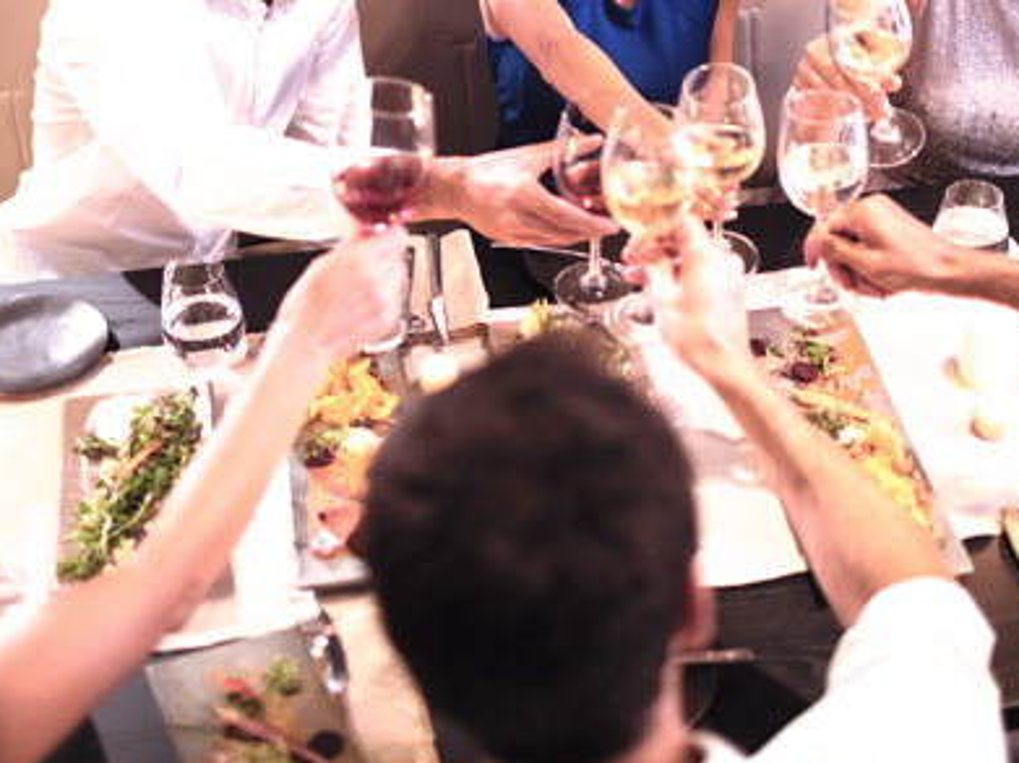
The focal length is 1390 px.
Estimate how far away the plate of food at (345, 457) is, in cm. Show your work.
Edge pixels: (360, 355), (317, 588)
True size: about 26.7 cm
Size in the image = sqrt((360 - 317)^2 + (588 - 355)^2) = 237 px
Depth = focal length * true size / size in the image = 1390 * 26.7 / 237 = 156.6 cm
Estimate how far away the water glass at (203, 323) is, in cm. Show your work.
Edge pixels: (203, 260), (203, 372)
True size: about 13.8 cm
Size in the image = 372 - 260 = 112 px
Depth = focal length * true size / size in the image = 1390 * 13.8 / 112 = 171.3 cm
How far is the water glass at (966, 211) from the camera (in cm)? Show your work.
Edge pixels: (933, 223), (1008, 223)
True size: about 10.2 cm
Size in the image = 1008 - 933 = 75 px
Depth = focal length * true size / size in the image = 1390 * 10.2 / 75 = 189.0 cm
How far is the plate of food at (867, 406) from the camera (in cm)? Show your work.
Edge pixels: (750, 314), (972, 565)
True size: about 38.5 cm
Size in the image = sqrt((972 - 750)^2 + (565 - 314)^2) = 335 px
Depth = focal length * true size / size in the image = 1390 * 38.5 / 335 = 159.7 cm
